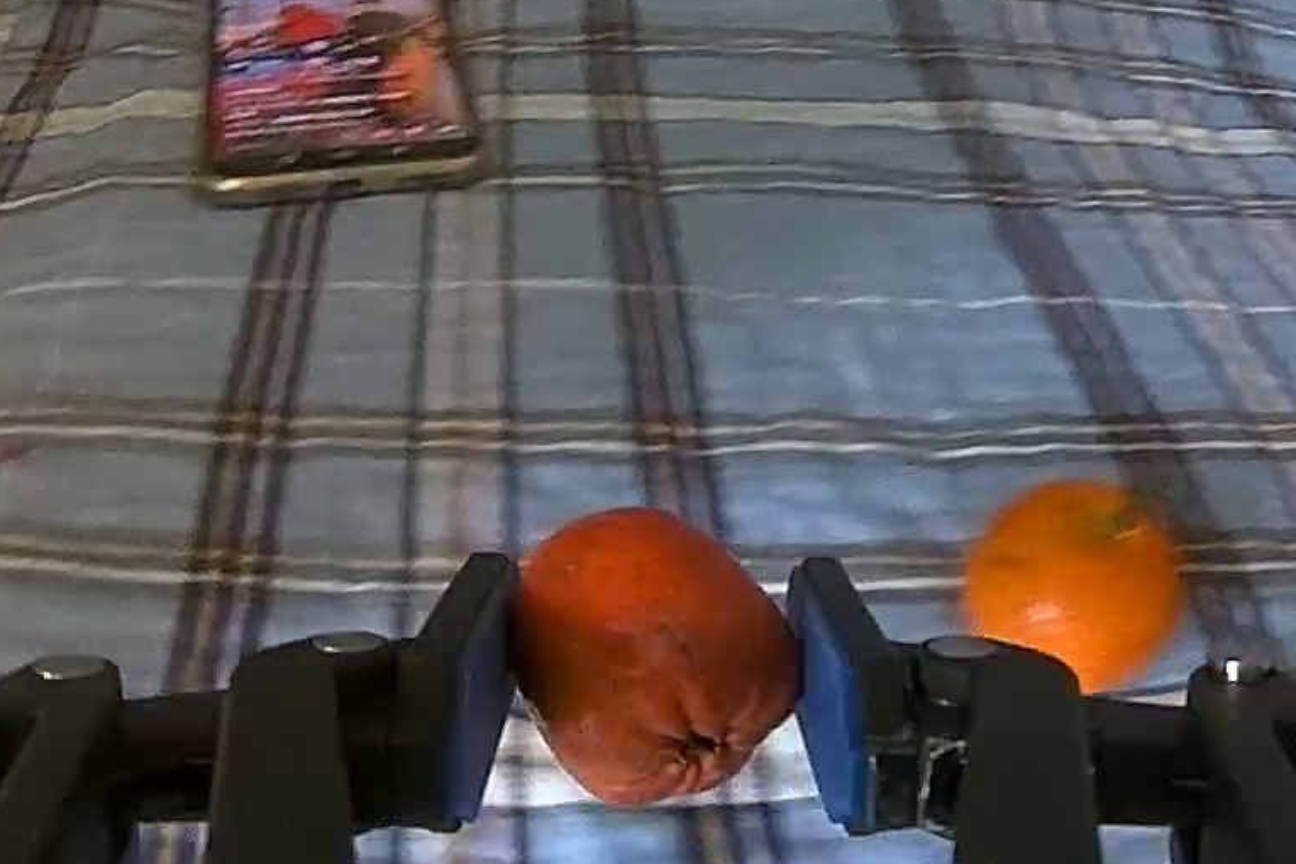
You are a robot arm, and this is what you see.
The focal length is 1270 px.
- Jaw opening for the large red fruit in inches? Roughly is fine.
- 1 in
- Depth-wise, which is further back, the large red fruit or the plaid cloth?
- the plaid cloth
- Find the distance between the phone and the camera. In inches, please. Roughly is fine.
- 14 in
